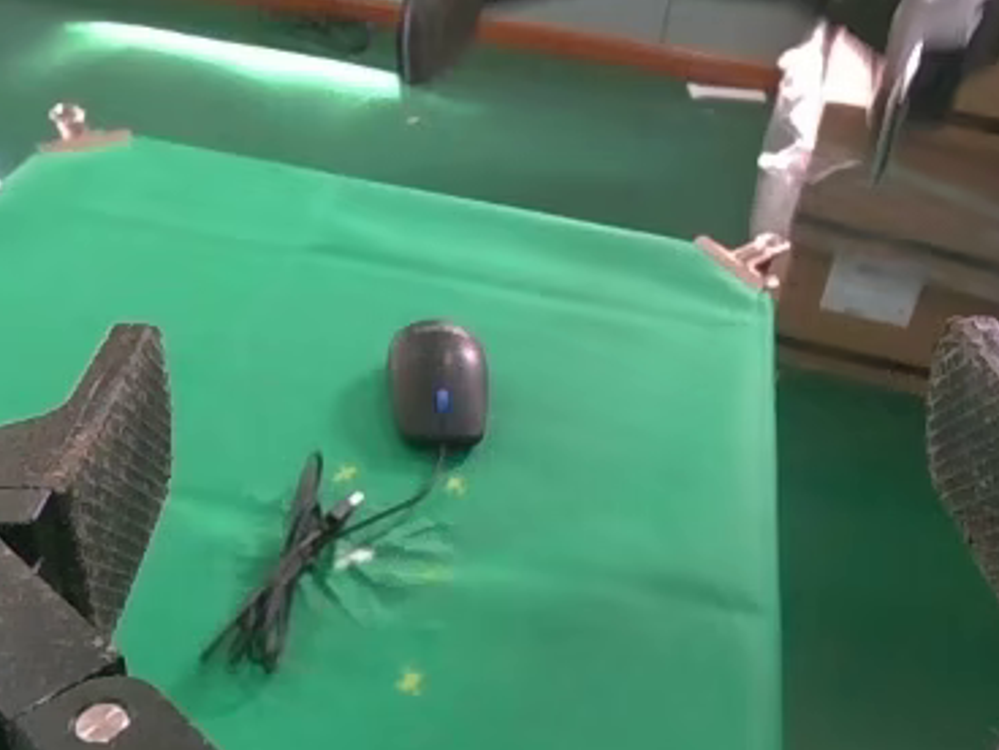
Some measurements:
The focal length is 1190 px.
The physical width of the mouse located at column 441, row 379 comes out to 4.6 centimeters.
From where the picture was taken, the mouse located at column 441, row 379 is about 54.7 centimeters away.
